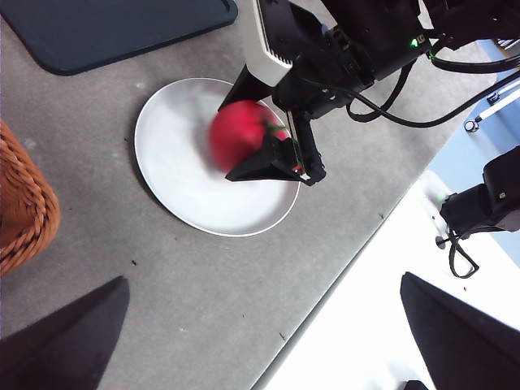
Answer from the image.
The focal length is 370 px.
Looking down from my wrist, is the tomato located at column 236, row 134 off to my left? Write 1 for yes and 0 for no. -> 1
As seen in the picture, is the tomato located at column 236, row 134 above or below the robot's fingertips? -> above
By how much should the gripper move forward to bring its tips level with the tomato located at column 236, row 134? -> around 9.4 in
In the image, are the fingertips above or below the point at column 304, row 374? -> above
